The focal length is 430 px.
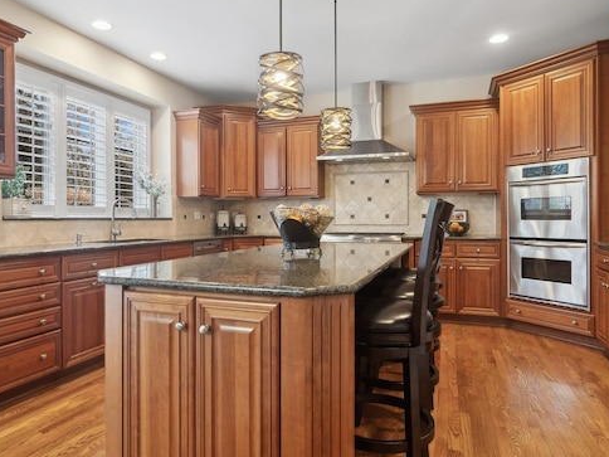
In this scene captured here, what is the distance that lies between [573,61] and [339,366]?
12.5ft

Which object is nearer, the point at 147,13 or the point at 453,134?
the point at 147,13

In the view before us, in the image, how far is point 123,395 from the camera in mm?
1539

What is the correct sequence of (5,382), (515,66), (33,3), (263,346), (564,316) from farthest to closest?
(515,66) > (564,316) > (33,3) > (5,382) > (263,346)

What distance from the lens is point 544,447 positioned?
215 cm

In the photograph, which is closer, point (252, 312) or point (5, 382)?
point (252, 312)

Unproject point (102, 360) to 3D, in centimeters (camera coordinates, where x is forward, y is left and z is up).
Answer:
(334, 161, -105)

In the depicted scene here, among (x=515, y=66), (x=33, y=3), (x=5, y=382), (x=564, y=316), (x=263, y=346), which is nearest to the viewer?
(x=263, y=346)

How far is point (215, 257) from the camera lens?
219 centimetres

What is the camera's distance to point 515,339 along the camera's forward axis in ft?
13.4

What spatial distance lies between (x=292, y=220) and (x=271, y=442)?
1.10 m

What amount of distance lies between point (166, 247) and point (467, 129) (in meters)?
3.40

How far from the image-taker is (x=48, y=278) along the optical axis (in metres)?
2.74

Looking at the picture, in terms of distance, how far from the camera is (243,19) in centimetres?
349

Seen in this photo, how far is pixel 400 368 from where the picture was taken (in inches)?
129

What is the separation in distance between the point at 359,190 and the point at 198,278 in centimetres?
430

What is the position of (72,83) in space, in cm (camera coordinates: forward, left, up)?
(382, 214, 133)

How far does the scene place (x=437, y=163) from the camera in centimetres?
494

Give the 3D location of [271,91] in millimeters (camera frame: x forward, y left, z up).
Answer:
(2252, 179, 722)

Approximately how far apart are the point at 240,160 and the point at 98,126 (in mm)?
1785

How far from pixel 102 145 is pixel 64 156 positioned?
1.79 ft

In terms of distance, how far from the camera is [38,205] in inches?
139
